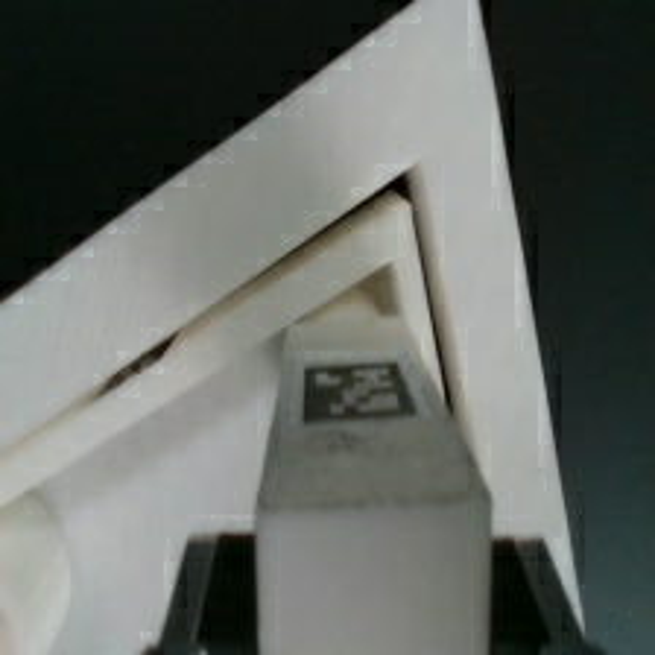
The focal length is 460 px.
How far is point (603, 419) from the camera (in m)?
0.153
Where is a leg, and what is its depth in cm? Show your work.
Pixel: (364, 469)
Edges: (264, 472), (478, 472)
Apparent size = 478 - 264 = 214 px
Physical size: about 3.0 cm
Depth = focal length * physical size / apparent size = 460 * 3.0 / 214 = 6.4 cm
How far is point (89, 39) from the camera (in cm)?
13.4
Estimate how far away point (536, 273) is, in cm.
14.6
